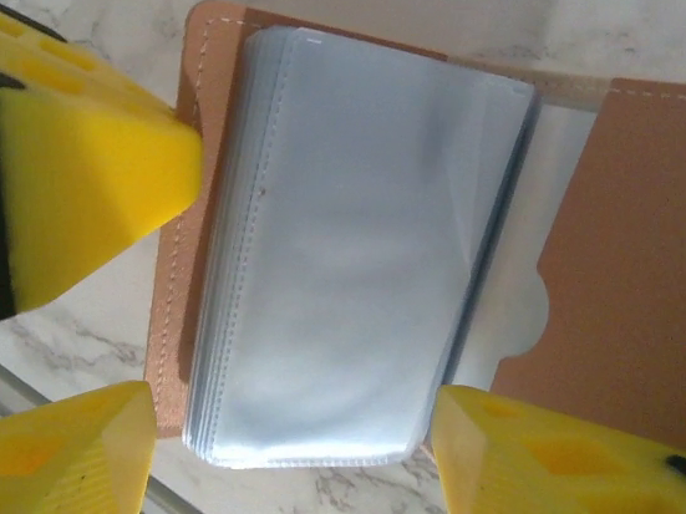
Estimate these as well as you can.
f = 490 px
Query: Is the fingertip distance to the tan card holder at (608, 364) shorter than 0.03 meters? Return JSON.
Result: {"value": false}
